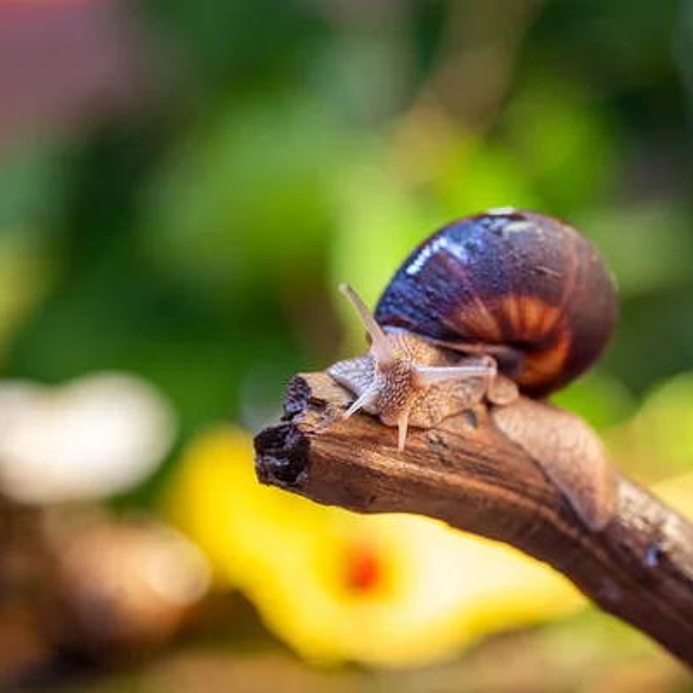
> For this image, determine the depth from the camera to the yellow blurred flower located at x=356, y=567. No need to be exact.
343 millimeters.
